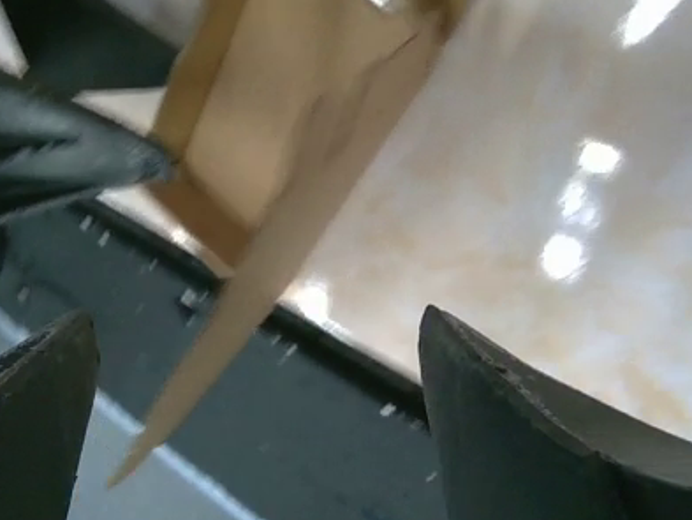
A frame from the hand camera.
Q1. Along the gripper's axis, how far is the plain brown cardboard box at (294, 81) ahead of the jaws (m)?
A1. 0.142 metres.

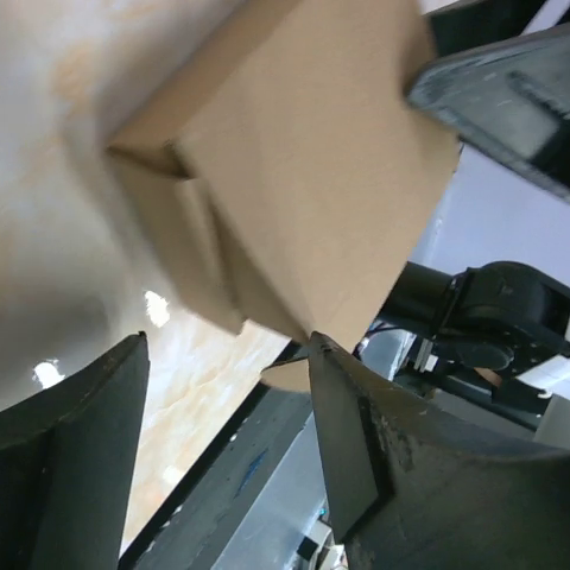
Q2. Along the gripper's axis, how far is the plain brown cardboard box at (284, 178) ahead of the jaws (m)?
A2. 0.028 metres.

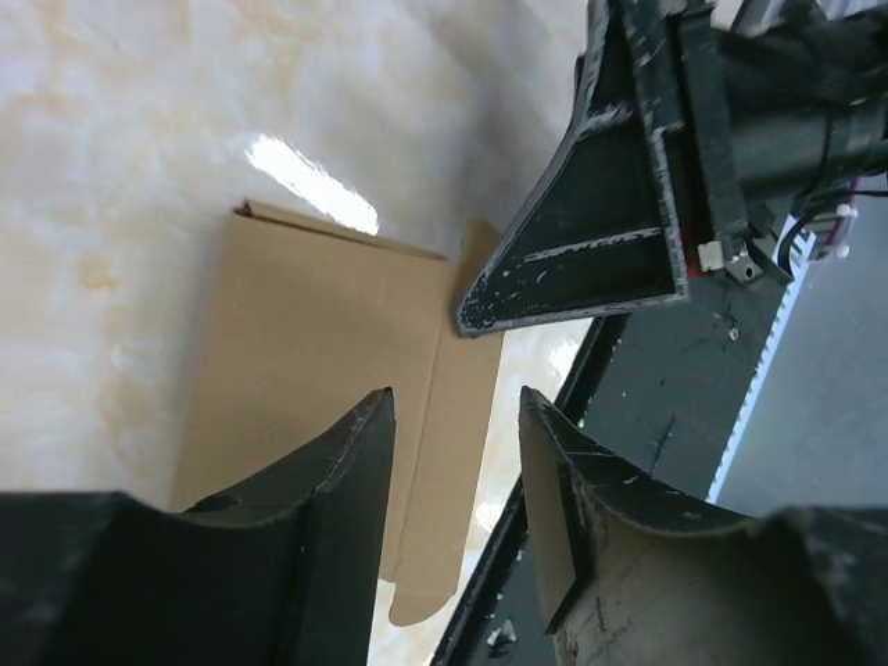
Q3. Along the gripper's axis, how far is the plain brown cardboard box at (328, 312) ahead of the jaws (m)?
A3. 0.065 metres.

